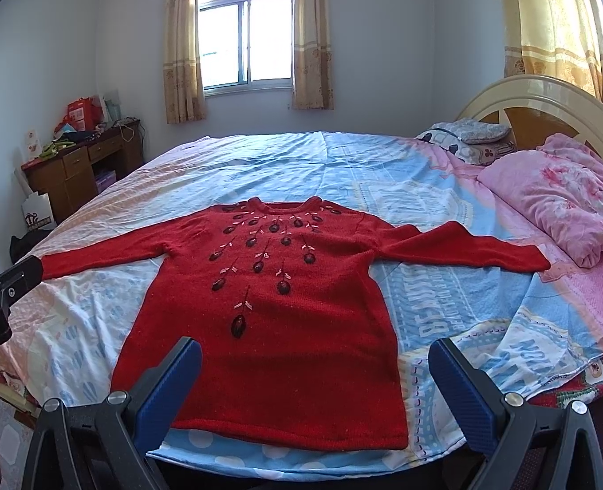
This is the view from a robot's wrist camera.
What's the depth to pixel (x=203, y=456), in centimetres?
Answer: 20.1 cm
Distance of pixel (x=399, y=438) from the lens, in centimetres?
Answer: 21.2 cm
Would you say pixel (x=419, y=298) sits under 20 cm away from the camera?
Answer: No
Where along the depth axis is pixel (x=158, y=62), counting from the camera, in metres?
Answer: 1.863 m
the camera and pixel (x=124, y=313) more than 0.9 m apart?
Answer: No
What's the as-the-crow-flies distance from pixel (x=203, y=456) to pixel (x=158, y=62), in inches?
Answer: 111.7 in
